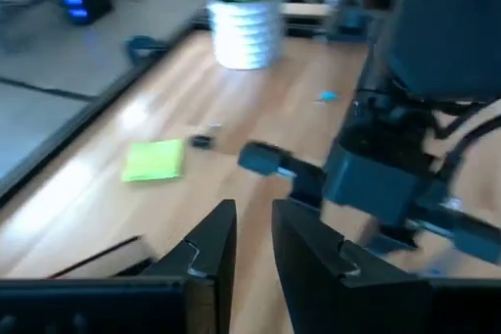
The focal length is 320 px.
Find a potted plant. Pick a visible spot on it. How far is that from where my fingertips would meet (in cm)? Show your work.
Where the fingertips would meet: at (259, 215), depth: about 11.0 cm
Potted plant: at (244, 5), depth: about 53.3 cm
Forward = object depth - fingertip depth = 53.3 - 11.0 = 42.3 cm
Right of the fingertips: about 1.4 cm
Down from the fingertips: about -28.0 cm
Straight-line distance = sqrt(forward^2 + right^2 + down^2) = sqrt(42.3^2 + 1.4^2 + (-28.0)^2) = 50.7 cm
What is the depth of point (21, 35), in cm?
335.4
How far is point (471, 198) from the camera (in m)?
0.36
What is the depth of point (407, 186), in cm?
17.5
